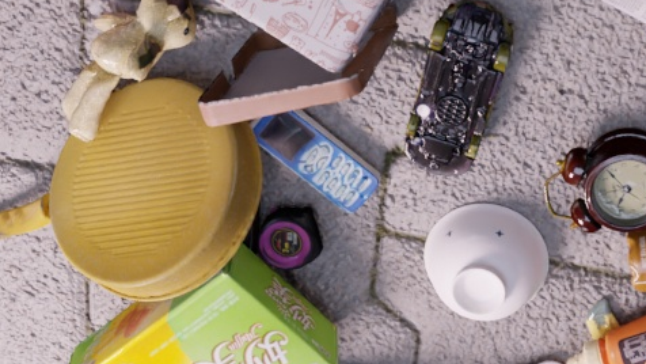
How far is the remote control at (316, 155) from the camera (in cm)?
112.8
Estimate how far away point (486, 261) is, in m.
1.11
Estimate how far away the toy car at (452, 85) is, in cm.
107.2
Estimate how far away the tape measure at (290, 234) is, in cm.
116.5
